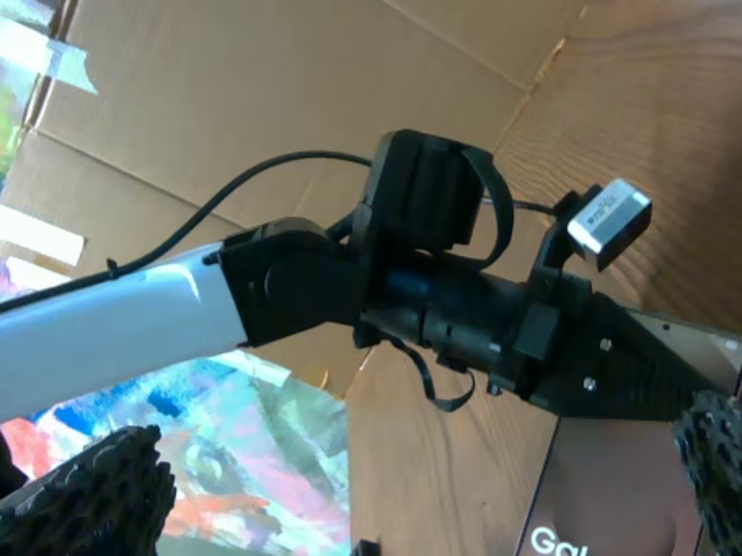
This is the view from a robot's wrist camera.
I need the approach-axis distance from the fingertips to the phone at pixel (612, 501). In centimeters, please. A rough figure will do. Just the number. 12
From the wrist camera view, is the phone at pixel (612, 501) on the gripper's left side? No.
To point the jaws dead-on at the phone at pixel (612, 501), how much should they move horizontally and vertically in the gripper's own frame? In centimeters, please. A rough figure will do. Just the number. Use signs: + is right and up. (11, -15)
